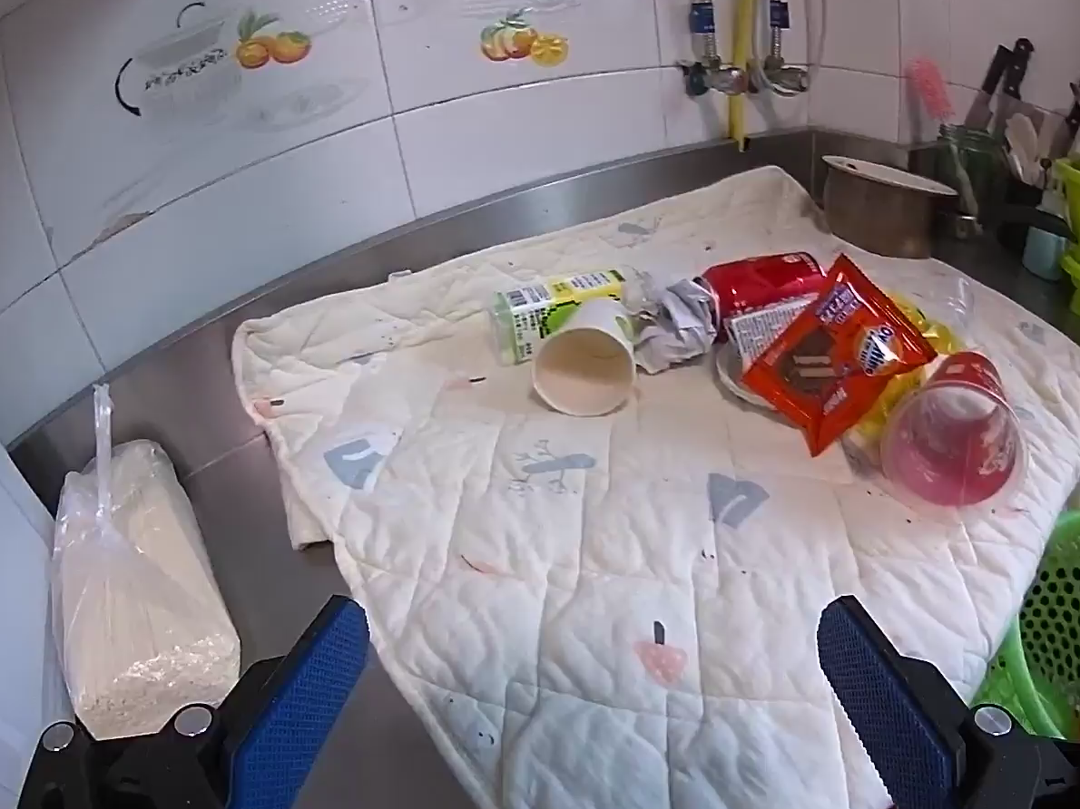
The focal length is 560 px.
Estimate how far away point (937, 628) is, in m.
0.238
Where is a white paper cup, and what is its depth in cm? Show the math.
Position in the image: (585, 363)
Endpoints: (534, 356), (633, 356)
Size in pixels = 633 - 534 = 99 px
Real size ~ 6.9 cm
Depth = focal length * real size / size in pixels = 560 * 6.9 / 99 = 39.0 cm
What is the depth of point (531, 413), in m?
0.410
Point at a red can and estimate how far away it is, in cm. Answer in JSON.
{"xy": [741, 285], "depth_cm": 42.3}
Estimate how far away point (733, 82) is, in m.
0.533
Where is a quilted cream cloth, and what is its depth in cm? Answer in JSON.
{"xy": [595, 604], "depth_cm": 27.9}
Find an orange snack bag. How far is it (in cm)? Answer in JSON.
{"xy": [842, 350], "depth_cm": 31.1}
